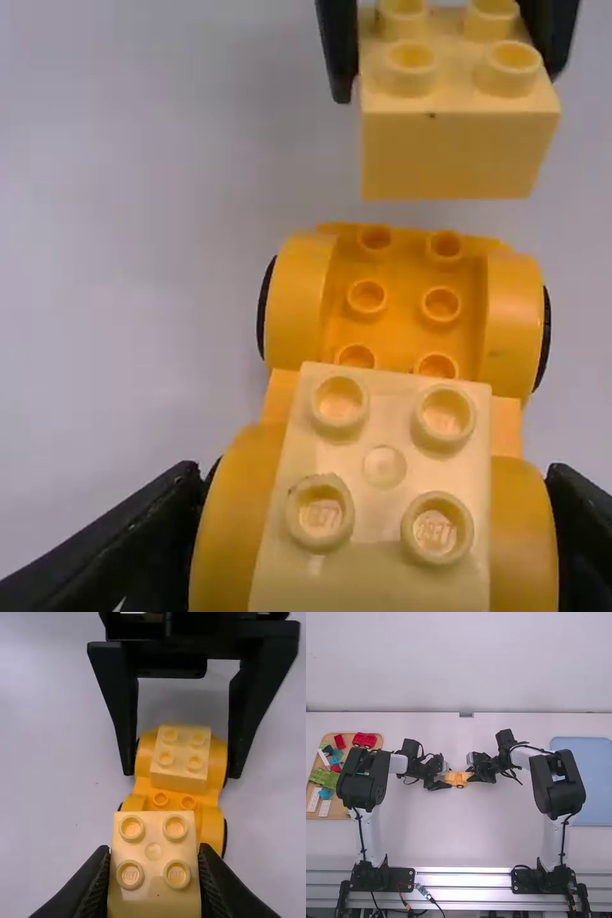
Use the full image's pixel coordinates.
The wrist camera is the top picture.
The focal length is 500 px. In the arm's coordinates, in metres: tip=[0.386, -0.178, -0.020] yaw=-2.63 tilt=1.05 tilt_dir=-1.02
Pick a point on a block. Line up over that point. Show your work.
Block: pixel (453, 150)
Where the gripper would land: (370, 491)
Gap right in the image ≈ 0.018 m
Gap up in the image ≈ 0.044 m
Image right, in the arm's axes = (cos(yaw), sin(yaw)) = (cos(-2.63), sin(-2.63)) = (-0.872, -0.490)
Image up, in the arm's axes = (-sin(yaw), cos(yaw)) = (0.490, -0.872)
Move = gap right × image right + gap up × image up = 0.018 × (-0.872, -0.490) + 0.044 × (0.490, -0.872) = (0.006, -0.047) m
Goal = tip + move = (0.386, -0.178) + (0.006, -0.047) = (0.392, -0.225) m
Length of the move = √(0.006² + (-0.047)²) = 0.047 m
Lined up before the move (within 0.02 m)? 0.047 ≥ 0.02, so no
